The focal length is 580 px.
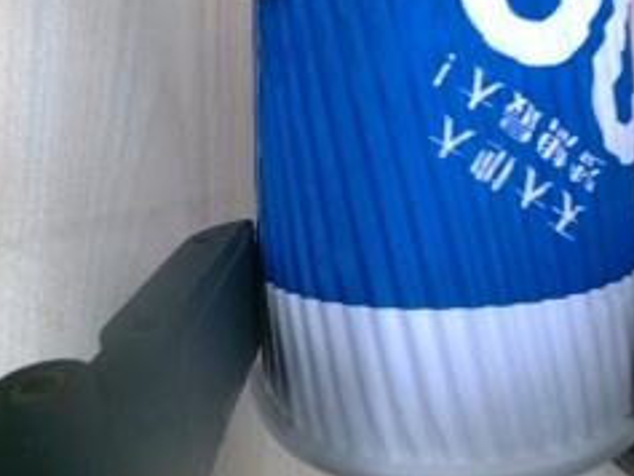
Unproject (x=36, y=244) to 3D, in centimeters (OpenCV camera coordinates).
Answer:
(-8.8, 0.2, 19.7)

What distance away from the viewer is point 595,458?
0.223ft

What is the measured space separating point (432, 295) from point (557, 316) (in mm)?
15

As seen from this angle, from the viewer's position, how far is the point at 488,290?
0.06 meters

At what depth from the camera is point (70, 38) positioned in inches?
7.69

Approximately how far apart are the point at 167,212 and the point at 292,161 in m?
0.13

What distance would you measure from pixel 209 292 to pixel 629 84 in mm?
58

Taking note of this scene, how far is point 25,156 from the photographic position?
19.7cm

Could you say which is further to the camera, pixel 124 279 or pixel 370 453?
pixel 124 279

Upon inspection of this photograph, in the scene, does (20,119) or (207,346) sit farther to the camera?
(20,119)

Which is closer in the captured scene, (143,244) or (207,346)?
(207,346)

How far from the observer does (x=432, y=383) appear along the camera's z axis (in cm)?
6.4

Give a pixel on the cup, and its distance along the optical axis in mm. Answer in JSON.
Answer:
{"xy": [445, 169], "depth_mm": 61}

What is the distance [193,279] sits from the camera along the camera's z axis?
3.03 inches

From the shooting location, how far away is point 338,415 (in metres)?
0.07

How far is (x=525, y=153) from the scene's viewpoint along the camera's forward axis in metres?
0.06

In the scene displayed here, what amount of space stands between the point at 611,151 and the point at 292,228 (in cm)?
3.9

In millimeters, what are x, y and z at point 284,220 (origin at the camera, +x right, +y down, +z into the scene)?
(-4, -2, 72)
